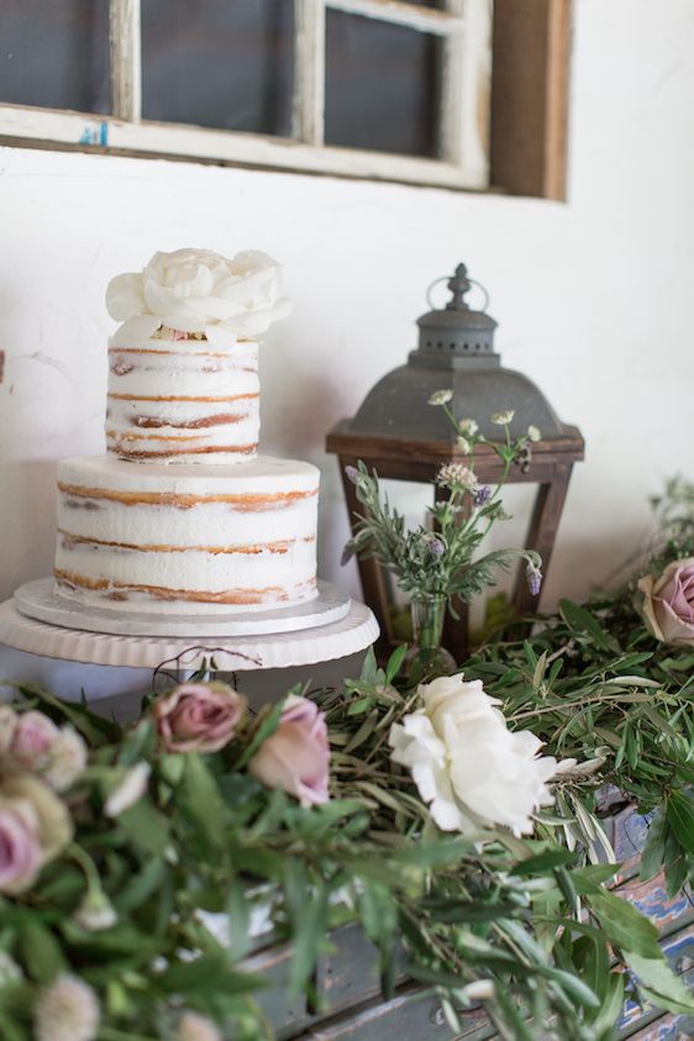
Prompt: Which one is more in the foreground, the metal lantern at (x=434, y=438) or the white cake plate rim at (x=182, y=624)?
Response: The white cake plate rim

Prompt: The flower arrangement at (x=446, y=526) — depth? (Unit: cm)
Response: About 158.5 cm

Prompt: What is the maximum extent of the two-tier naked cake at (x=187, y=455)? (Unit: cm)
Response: About 27.4 cm

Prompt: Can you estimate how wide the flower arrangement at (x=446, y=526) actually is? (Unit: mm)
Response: About 180 mm

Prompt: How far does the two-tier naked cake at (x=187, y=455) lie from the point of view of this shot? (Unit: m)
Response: About 1.471 m

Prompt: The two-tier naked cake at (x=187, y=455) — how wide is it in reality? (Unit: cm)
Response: About 19.4 cm

